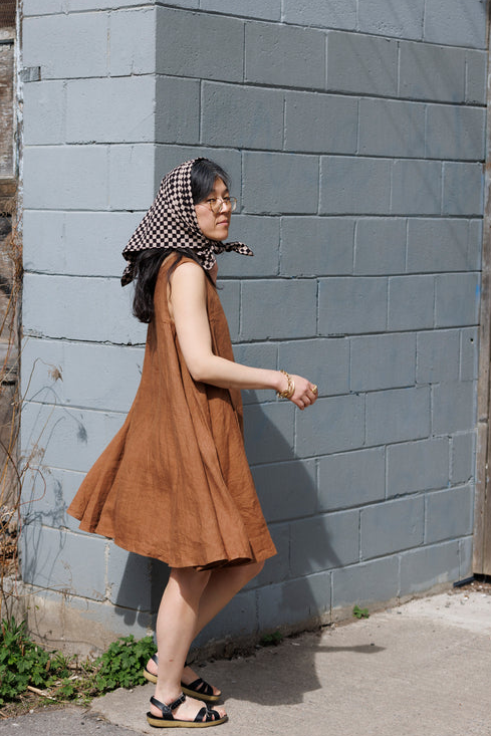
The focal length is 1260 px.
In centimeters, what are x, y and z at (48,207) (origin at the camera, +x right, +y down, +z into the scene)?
(-78, -63, 497)

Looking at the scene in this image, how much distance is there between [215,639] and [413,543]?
1327mm

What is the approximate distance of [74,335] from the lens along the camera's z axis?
491cm

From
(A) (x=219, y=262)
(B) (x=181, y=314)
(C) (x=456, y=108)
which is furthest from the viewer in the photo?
(C) (x=456, y=108)

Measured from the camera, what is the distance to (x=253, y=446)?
5.11 m

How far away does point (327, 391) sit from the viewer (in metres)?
5.45

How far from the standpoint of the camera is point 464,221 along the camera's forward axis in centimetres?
607

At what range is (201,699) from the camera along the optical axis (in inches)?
180

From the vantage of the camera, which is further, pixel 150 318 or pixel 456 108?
pixel 456 108

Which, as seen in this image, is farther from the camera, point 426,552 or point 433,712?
point 426,552

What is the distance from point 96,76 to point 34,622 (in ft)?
7.19

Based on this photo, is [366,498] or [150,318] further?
[366,498]

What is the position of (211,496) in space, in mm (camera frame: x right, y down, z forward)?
(-112, 423, 4149)

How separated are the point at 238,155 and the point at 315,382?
3.42 ft

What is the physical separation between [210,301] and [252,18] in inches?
53.7

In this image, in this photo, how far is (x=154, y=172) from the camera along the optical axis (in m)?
4.62

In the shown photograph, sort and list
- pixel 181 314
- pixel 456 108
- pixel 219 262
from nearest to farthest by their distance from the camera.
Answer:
pixel 181 314 < pixel 219 262 < pixel 456 108

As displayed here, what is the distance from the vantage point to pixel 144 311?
4321 millimetres

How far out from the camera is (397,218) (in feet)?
18.8

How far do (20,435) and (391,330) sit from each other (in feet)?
5.75

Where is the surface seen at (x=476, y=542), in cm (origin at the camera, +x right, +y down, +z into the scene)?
(115, 87, 630)

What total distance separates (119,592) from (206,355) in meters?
1.21

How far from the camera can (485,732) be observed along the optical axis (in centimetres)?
440
